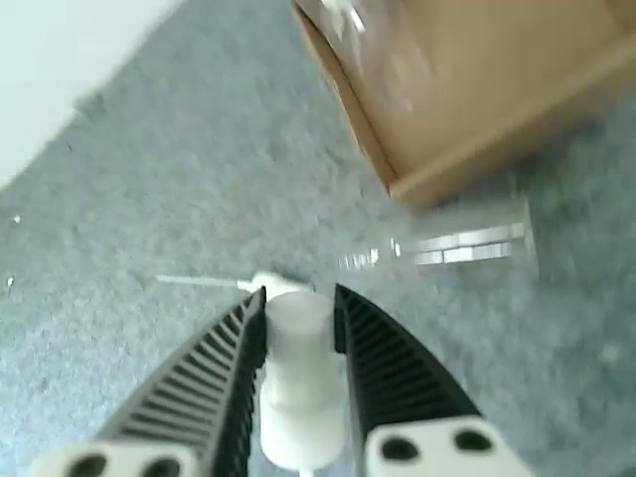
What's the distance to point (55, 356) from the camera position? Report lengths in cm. about 42.2cm
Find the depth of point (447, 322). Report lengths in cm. about 27.8cm
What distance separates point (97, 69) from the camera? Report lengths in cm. about 42.9cm
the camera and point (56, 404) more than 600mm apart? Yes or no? no
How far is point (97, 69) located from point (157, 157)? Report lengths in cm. about 10.3cm
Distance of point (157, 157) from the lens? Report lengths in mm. about 425mm
